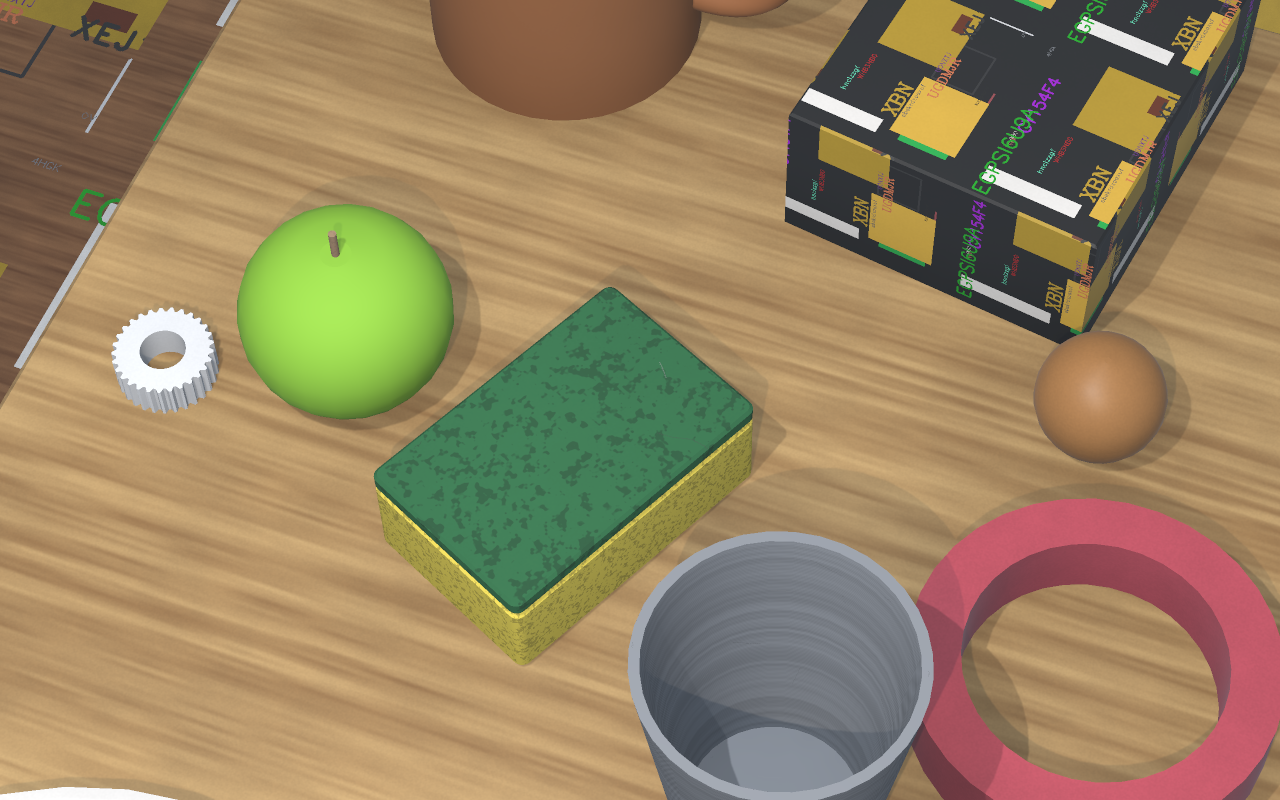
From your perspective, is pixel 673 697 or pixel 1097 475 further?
pixel 1097 475

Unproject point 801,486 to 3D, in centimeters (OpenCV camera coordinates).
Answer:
(4.9, 2.6, 90.4)

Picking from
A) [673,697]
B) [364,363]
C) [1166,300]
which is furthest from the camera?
[1166,300]

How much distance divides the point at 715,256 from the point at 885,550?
11.9 centimetres

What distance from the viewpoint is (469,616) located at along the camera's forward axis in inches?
34.51

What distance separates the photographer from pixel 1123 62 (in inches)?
36.15

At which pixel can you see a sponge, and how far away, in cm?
(565, 473), 86.3 cm

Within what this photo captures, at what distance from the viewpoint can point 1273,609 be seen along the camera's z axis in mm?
878

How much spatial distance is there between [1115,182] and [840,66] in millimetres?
93

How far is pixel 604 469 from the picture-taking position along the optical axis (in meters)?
0.863

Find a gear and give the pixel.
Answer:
(155, 342)

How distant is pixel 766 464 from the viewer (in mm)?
908

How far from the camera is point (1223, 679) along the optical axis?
2.799ft

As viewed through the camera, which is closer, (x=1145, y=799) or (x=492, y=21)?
(x=1145, y=799)

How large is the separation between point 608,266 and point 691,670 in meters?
0.178

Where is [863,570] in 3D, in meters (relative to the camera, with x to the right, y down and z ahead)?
(0.059, 0.045, 0.787)

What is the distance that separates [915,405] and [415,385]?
154 millimetres

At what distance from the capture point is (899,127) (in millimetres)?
906

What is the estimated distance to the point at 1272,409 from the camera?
3.004 feet
